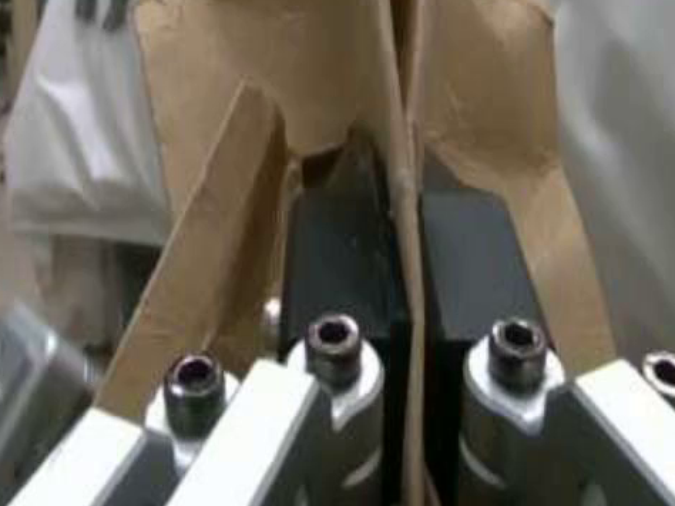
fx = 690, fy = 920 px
Pixel (x=476, y=74) is at a depth of 0.151 m.
Pixel (x=2, y=288) appears at a camera distance of 1.314 m.
Relative to the camera, pixel (x=338, y=315) sits at a depth of 0.098 m.
Measured from the camera, pixel (x=345, y=371) is 0.091 m away.
Of the two, pixel (x=288, y=77) and pixel (x=353, y=307), the one nearest the camera is pixel (x=353, y=307).
The distance separating pixel (x=338, y=315) and pixel (x=2, y=288) is roughly 1.372 m.
